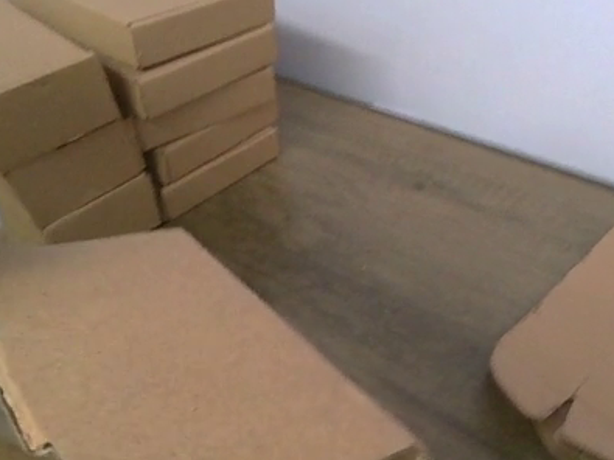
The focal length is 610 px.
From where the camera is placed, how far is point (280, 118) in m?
0.668

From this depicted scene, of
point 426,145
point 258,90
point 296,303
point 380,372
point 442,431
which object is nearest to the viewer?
point 442,431

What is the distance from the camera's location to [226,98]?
528 millimetres

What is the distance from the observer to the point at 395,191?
1.831 ft

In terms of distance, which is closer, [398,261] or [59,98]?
[59,98]

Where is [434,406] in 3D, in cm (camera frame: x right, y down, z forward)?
(8.3, 11.4, 38.0)

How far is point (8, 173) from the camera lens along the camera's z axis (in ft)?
1.416

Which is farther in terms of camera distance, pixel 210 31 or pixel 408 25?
pixel 408 25

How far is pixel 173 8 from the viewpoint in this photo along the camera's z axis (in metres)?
0.467

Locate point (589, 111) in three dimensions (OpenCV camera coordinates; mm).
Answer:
(261, -110, 548)

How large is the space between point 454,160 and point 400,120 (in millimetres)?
91

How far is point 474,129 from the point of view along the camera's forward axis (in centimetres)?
63.6

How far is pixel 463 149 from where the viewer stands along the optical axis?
60.3 cm

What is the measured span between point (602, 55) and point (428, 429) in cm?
36.1

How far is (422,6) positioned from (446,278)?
28.5 cm

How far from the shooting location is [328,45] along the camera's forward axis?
0.699 meters

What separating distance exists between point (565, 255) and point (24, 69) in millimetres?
417

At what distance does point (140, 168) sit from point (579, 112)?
0.394 metres

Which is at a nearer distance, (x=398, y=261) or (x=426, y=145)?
(x=398, y=261)

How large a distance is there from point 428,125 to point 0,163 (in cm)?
42.4

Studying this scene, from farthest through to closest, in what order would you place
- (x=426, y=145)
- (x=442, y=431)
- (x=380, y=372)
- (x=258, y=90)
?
(x=426, y=145), (x=258, y=90), (x=380, y=372), (x=442, y=431)

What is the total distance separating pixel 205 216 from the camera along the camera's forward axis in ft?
1.797

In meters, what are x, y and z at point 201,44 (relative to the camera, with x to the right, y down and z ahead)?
(-0.080, -0.142, 0.488)
